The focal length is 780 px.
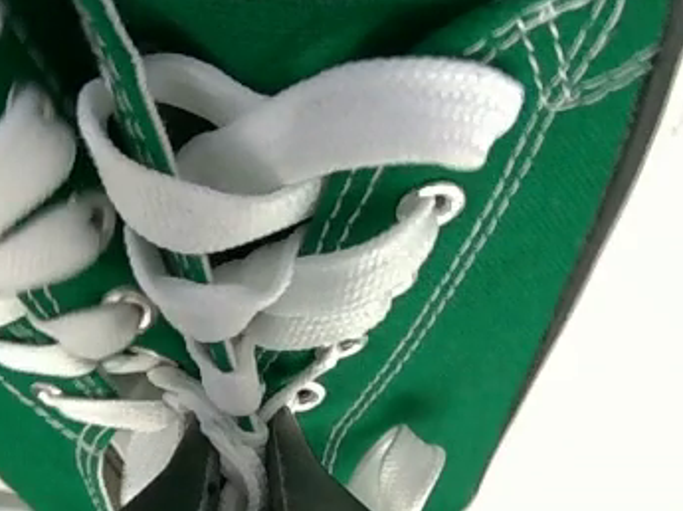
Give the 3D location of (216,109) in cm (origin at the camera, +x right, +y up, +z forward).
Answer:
(-1.6, 1.8, 9.7)

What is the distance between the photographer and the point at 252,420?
120mm

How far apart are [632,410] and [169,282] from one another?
0.356m

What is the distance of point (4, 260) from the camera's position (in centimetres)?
11.1

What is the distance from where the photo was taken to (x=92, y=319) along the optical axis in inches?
4.79

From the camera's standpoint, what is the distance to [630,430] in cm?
42.9

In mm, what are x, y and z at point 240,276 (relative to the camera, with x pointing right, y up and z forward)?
(-14, -3, 106)

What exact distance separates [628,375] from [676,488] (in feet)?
0.737

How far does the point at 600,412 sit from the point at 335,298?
0.323 metres

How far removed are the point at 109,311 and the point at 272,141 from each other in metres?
0.045

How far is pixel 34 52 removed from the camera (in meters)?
0.100

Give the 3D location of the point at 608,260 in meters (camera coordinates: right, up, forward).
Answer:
(0.093, -0.002, 0.285)

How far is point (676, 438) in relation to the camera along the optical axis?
0.457m

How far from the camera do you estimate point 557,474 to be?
0.464 m

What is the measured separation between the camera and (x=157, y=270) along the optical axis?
0.346 feet

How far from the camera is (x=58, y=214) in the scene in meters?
0.111
